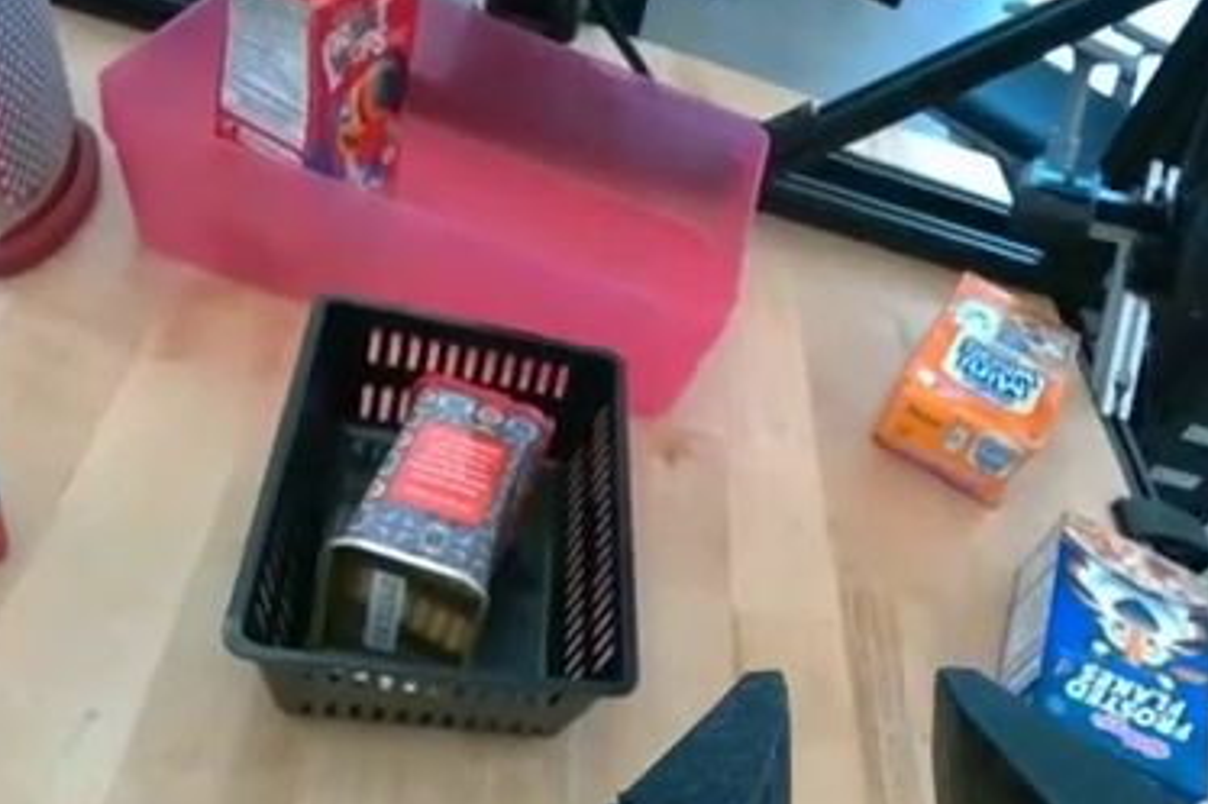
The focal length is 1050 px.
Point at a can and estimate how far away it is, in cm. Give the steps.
Location: (408, 563)
Edge pixels: (360, 501), (500, 551)
Size in the image = √((500 − 360)² + (551 − 501)²) = 149 px
True size ≈ 4.1 cm
Distance = focal length × true size ÷ size in the image = 1050 × 4.1 ÷ 149 = 28.9 cm
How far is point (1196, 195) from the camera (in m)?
0.388
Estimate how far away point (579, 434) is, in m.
0.402
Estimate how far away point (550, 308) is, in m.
0.413
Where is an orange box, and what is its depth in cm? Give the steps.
Location: (967, 418)
Edge pixels: (918, 352), (1050, 427)
Size in the image = √((1050 − 918)² + (427 − 352)²) = 152 px
True size ≈ 7.2 cm
Distance = focal length × true size ÷ size in the image = 1050 × 7.2 ÷ 152 = 49.7 cm
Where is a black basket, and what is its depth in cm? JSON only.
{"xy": [573, 589], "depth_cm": 36.5}
